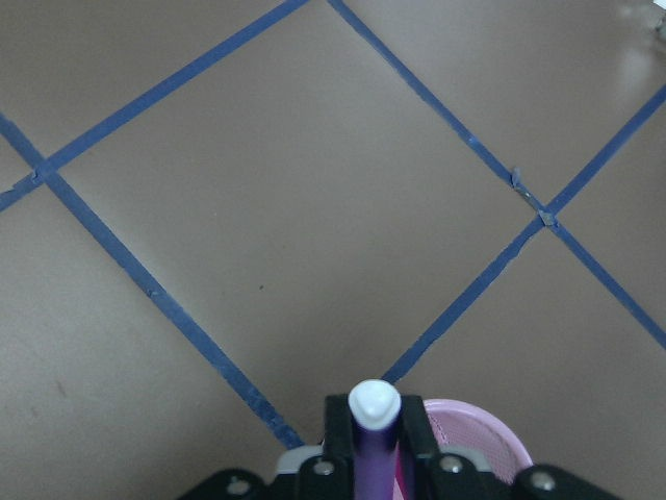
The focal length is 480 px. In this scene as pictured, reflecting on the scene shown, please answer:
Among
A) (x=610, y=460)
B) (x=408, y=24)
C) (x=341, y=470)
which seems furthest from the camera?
(x=408, y=24)

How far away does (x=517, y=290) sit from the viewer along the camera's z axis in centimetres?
34.1

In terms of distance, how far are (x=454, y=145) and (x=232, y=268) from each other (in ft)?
0.610

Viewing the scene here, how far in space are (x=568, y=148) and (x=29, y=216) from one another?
0.383 metres

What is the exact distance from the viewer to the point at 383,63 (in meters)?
0.366

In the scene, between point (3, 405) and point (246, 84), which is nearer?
point (3, 405)

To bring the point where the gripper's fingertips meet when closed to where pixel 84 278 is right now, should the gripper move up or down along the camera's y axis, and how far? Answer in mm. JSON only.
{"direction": "up", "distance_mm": 41}

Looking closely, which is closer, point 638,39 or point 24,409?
point 24,409

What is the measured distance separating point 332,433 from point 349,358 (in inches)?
7.01

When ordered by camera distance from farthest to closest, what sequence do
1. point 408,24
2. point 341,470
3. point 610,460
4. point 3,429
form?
point 408,24
point 610,460
point 3,429
point 341,470

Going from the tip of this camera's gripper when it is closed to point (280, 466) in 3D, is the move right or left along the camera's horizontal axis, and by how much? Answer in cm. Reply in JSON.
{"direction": "left", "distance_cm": 2.6}

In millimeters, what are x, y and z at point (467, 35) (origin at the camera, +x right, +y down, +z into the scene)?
(106, -173, 387)

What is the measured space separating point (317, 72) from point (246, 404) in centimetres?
23.6

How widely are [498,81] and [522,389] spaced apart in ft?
0.767

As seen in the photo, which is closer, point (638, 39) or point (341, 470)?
point (341, 470)

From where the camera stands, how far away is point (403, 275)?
328mm

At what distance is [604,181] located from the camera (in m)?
0.377

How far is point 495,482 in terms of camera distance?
0.371 ft

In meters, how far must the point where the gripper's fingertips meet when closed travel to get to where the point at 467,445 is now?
0.130

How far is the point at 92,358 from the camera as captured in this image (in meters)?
0.281

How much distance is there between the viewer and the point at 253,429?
0.943ft

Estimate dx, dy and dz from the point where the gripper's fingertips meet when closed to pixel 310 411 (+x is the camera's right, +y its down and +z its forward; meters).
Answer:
(-0.028, 0.041, 0.135)

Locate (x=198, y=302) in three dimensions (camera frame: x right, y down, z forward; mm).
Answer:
(-85, 31, 299)

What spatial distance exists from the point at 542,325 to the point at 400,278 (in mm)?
107

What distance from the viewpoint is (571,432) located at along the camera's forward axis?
323 mm

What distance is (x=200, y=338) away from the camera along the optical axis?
0.294 m

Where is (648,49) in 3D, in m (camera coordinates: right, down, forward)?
(0.273, -0.177, 0.419)
